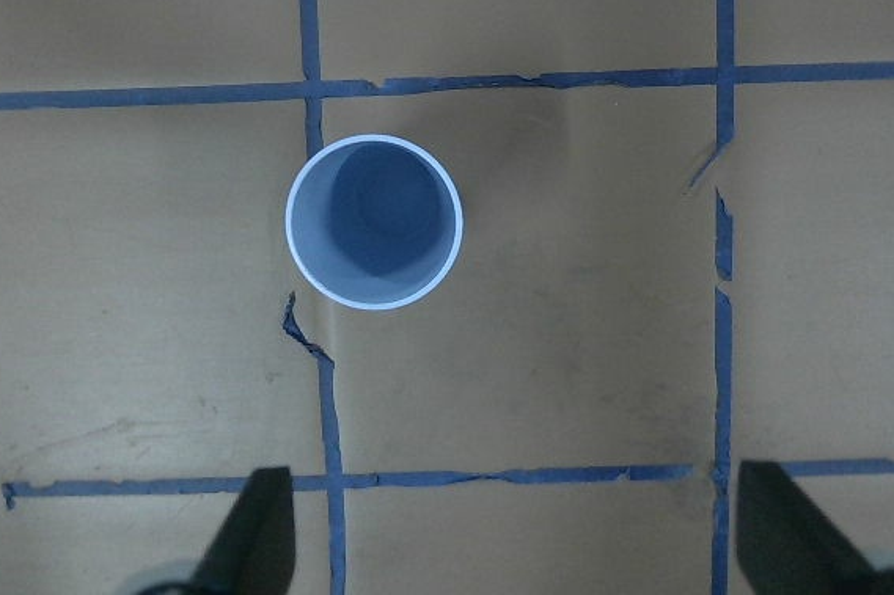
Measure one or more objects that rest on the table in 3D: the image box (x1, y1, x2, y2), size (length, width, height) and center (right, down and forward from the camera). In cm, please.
- blue plastic cup: [284, 133, 463, 309], [7.9, 7.2, 9.4], [-3.3, -4.2, 37.4] cm

